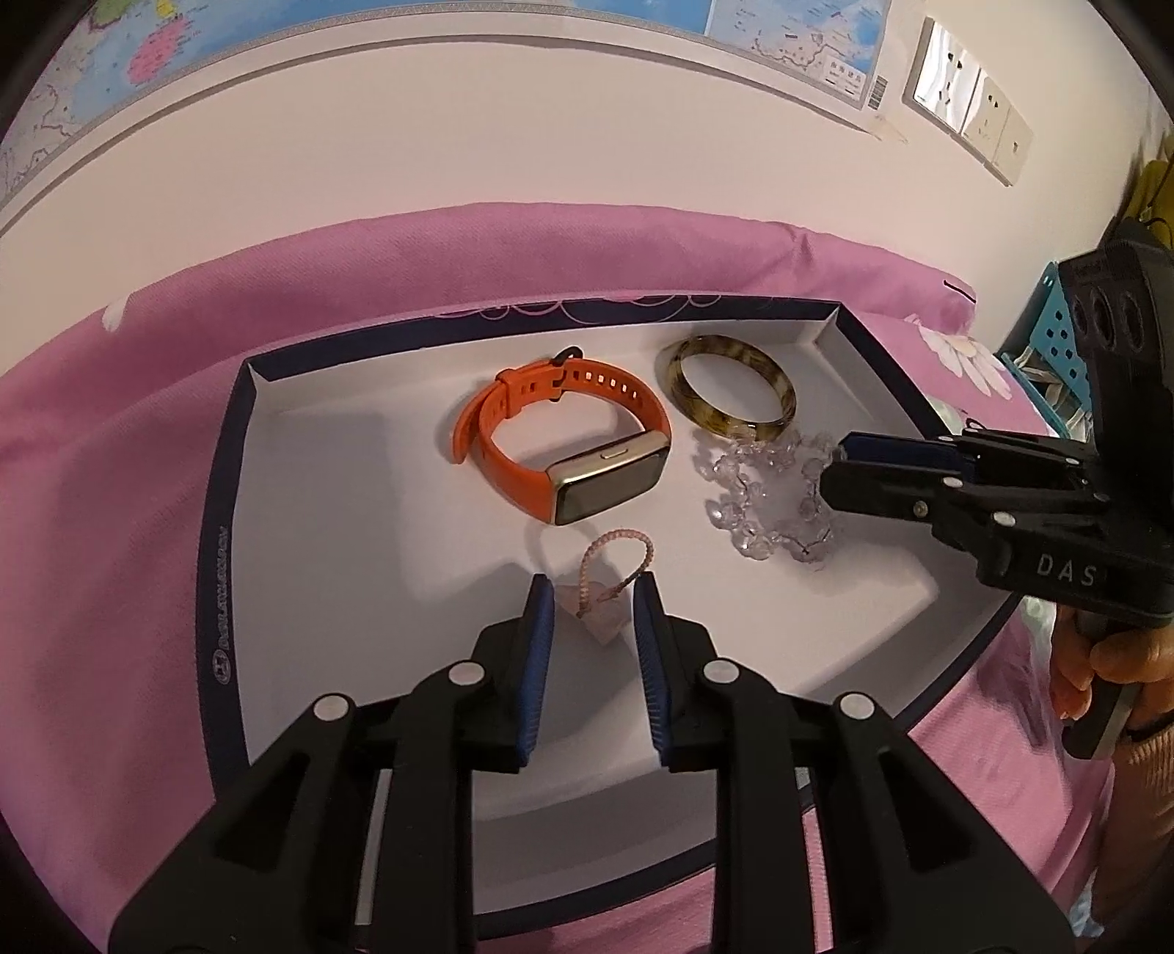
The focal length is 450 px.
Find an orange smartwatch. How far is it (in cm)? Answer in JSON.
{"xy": [585, 485], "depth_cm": 13.2}
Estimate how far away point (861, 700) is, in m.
0.063
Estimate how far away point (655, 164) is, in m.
0.210
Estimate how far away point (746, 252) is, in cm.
25.0
